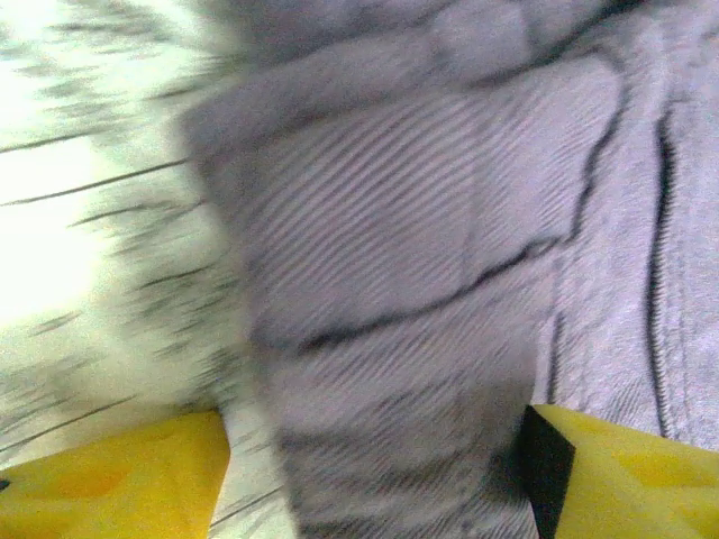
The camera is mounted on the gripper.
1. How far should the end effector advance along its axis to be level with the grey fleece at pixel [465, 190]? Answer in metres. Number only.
0.029
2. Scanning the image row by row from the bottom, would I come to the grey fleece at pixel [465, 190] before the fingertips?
no
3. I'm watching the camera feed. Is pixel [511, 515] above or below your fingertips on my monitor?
below
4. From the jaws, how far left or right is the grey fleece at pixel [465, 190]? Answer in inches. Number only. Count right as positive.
+0.9
